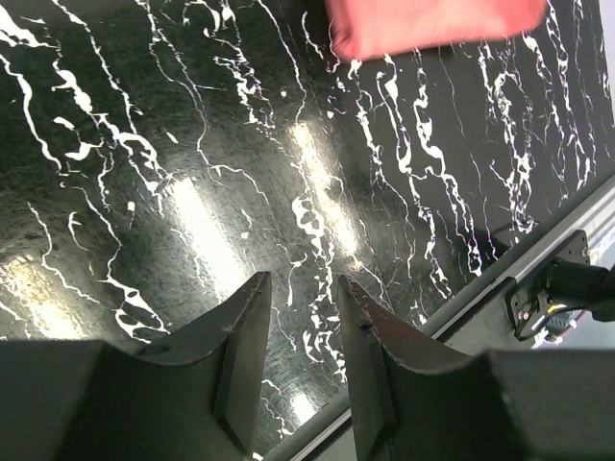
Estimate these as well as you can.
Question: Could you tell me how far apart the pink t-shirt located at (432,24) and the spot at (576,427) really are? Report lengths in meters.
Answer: ~0.380 m

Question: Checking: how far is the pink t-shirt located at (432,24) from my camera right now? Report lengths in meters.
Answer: ~0.336 m

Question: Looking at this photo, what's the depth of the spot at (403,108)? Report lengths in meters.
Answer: ~0.386 m

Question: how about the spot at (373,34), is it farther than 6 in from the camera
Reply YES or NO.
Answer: YES

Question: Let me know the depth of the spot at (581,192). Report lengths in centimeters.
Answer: ~57.5 cm

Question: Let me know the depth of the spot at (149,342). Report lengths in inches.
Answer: ~11.4 in

